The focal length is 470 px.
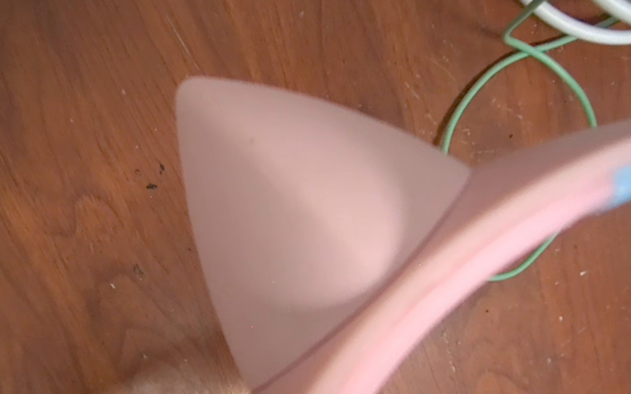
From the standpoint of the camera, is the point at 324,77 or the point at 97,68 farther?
the point at 324,77

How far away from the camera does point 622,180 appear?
0.071m

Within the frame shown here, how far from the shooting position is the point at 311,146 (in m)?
0.075

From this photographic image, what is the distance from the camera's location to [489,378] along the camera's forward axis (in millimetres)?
284

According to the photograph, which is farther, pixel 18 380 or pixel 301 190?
pixel 18 380

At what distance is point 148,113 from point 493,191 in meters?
0.158

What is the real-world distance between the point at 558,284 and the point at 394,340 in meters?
0.273

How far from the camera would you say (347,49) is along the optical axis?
236 millimetres

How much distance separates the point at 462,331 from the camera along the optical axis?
0.899ft

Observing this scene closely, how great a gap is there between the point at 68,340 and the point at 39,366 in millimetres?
15

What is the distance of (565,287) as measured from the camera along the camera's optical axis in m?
0.306

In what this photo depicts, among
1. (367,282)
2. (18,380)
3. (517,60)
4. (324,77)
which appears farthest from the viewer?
(517,60)

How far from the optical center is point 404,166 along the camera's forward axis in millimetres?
76

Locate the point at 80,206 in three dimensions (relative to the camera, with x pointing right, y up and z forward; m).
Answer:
(-0.097, -0.003, 0.183)

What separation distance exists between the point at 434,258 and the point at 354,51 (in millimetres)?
184

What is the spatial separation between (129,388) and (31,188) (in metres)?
0.090

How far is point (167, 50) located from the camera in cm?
19.8

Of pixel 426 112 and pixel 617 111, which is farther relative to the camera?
pixel 617 111

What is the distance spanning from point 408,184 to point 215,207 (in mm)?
30

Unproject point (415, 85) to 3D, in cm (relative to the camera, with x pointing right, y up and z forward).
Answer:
(4.5, 4.8, 25.3)

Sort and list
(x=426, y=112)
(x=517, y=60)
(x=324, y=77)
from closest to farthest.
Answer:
(x=324, y=77)
(x=426, y=112)
(x=517, y=60)

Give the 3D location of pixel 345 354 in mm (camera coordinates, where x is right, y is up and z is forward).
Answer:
(4, -20, 64)

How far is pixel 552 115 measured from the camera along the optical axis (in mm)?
293
